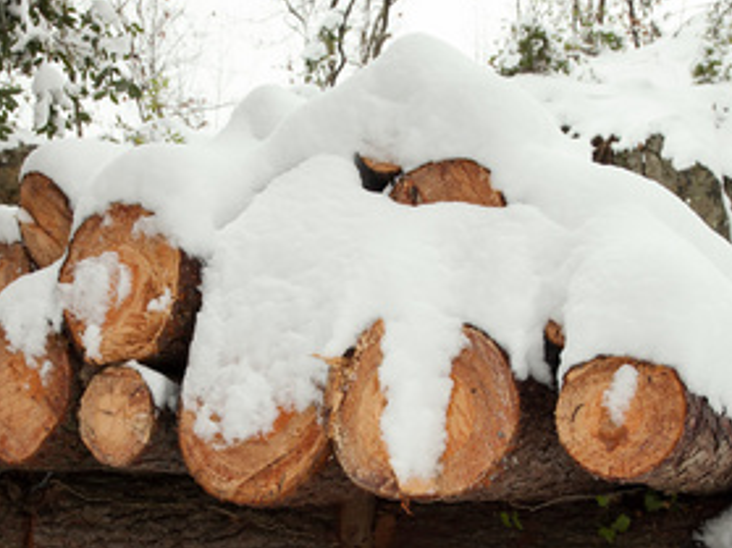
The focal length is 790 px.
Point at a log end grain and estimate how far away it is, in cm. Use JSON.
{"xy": [463, 420], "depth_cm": 141.3}
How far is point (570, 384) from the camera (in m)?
1.360
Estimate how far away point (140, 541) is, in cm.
222.9
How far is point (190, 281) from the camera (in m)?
1.717
